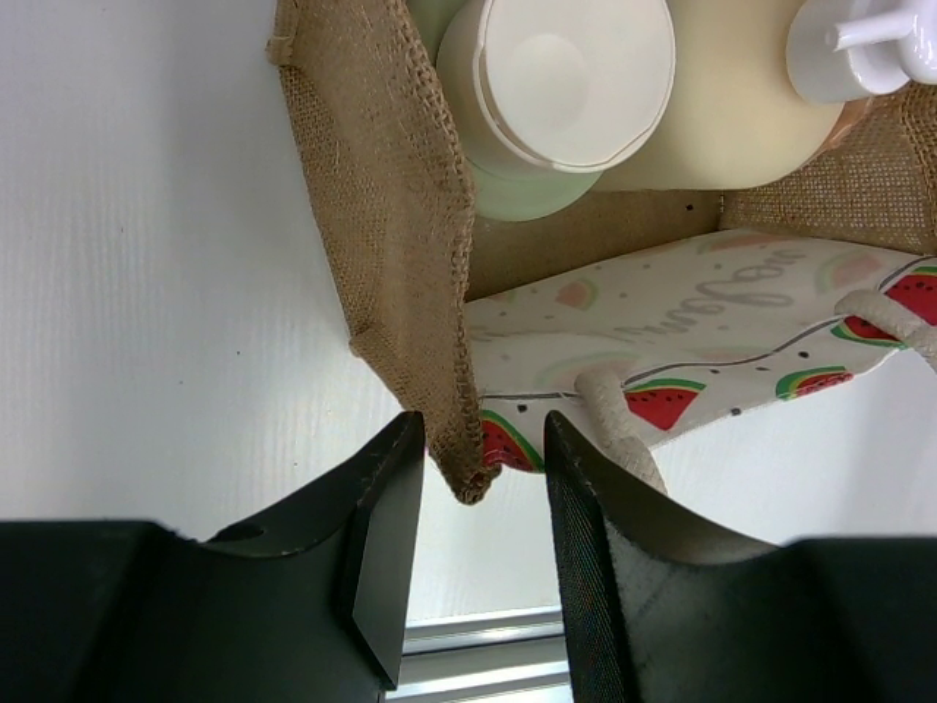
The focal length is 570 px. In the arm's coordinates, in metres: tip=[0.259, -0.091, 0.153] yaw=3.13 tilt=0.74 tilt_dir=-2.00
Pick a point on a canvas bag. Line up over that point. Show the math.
Canvas bag: at (415, 201)
Where the gripper would land: (479, 426)
Gap right in the picture ~ -0.013 m
Gap up in the picture ~ 0.057 m
Picture right, in the arm's axes = (cos(yaw), sin(yaw)) = (cos(3.13), sin(3.13)) = (-1.000, 0.012)
Picture up, in the arm's axes = (-sin(yaw), cos(yaw)) = (-0.012, -1.000)
Move = gap right * picture right + gap up * picture up = -0.013 * (-1.000, 0.012) + 0.057 * (-0.012, -1.000) = (0.012, -0.057) m
Target = tip + move = (0.259, -0.091) + (0.012, -0.057) = (0.271, -0.148) m
Distance to move = sqrt(0.012**2 + (-0.057)**2) = 0.058 m
Lined up already (within 0.02 m)? 0.058 >= 0.02, so no
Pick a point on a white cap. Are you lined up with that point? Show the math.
White cap: at (846, 54)
Where the gripper would land: (479, 426)
Gap right in the picture ~ 0.086 m
Gap up in the picture ~ 0.090 m
Picture right, in the arm's axes = (cos(yaw), sin(yaw)) = (cos(3.13), sin(3.13)) = (-1.000, 0.012)
Picture up, in the arm's axes = (-sin(yaw), cos(yaw)) = (-0.012, -1.000)
Move = gap right * picture right + gap up * picture up = 0.086 * (-1.000, 0.012) + 0.090 * (-0.012, -1.000) = (-0.087, -0.089) m
Target = tip + move = (0.259, -0.091) + (-0.087, -0.089) = (0.172, -0.180) m
Distance to move = sqrt((-0.087)**2 + (-0.089)**2) = 0.124 m
Lined up (within 0.02 m)? 0.124 >= 0.02, so no
